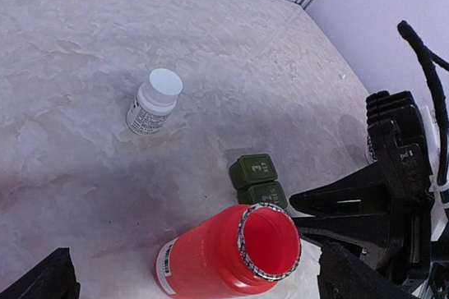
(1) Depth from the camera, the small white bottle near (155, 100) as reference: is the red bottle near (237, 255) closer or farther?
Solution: closer
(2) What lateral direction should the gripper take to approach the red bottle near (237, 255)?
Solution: right
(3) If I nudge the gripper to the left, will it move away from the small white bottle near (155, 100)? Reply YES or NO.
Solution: NO
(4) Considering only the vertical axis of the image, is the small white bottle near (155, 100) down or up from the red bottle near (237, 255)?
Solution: up
